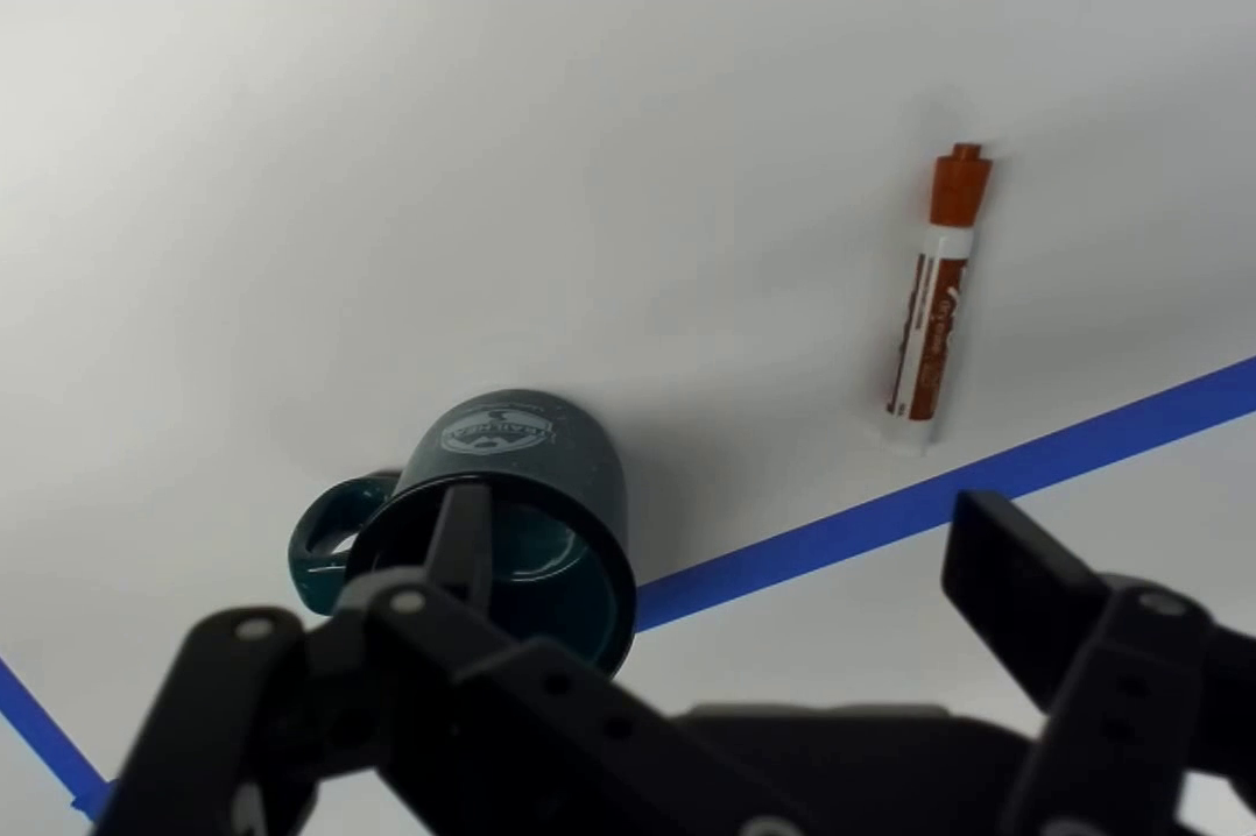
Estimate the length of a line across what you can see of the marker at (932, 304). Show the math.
Real size ≈ 12.4 cm
Endpoints: (901, 448), (968, 144)
Size in pixels = sqrt((968 - 901)^2 + (448 - 144)^2) = 311 px
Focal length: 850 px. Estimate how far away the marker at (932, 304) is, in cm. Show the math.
Depth = focal length * real size / size in pixels = 850 * 12.4 / 311 = 33.9 cm
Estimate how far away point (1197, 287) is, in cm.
33.0
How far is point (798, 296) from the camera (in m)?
0.343
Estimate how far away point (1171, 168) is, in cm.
31.4
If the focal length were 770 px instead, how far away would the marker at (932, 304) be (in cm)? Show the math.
Depth = focal length * real size / size in pixels = 770 * 12.4 / 311 = 30.7 cm
